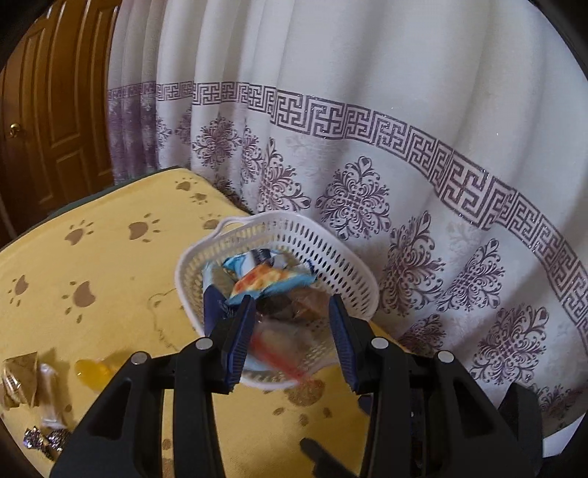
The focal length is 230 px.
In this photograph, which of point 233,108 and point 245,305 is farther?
point 233,108

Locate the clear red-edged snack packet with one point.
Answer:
(279, 349)

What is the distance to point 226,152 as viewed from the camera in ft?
1.67

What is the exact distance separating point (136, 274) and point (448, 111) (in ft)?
1.42

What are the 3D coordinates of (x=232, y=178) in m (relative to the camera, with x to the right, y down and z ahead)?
(-0.155, -0.168, 0.559)

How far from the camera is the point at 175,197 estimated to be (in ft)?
1.23

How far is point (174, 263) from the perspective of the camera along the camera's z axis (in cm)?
27.5

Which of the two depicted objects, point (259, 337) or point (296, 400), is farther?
point (296, 400)

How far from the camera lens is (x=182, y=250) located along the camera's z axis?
29.5 centimetres

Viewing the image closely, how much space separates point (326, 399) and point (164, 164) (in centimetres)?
68.8

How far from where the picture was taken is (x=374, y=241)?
13.42 inches

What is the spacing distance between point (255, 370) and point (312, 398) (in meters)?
0.10

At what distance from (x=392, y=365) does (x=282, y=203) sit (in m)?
0.29

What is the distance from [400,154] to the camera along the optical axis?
0.26 meters

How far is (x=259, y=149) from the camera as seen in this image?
390 mm

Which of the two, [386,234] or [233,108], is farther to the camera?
[233,108]

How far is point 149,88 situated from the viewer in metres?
0.54

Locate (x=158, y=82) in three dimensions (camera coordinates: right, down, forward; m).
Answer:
(-0.366, -0.436, 0.419)
